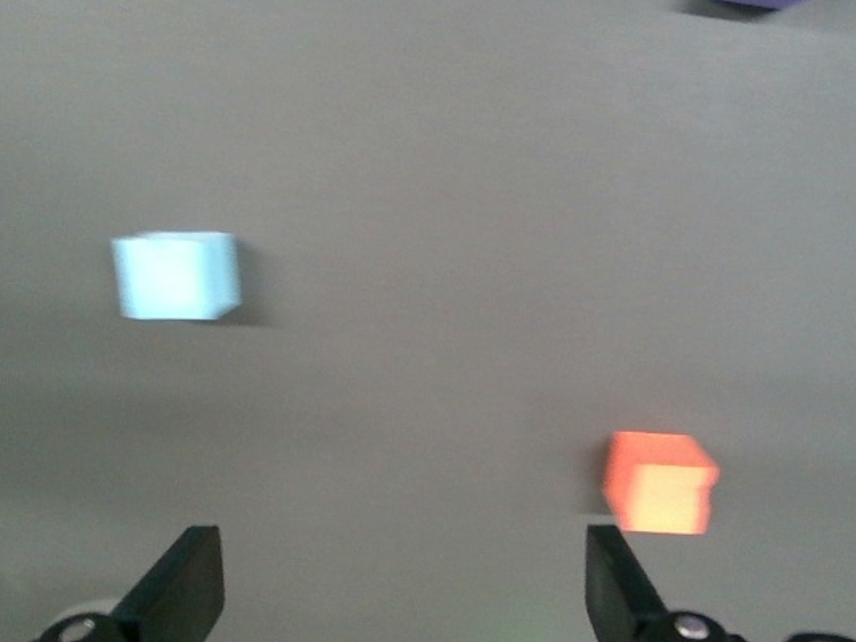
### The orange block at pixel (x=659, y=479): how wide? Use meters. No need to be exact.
0.09m or so.

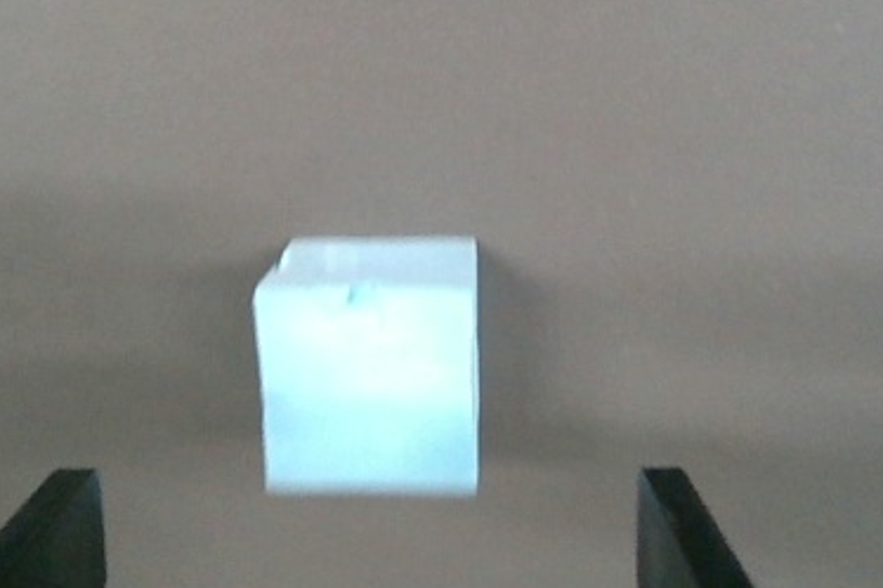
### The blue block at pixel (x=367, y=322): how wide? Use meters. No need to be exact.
0.06m or so.

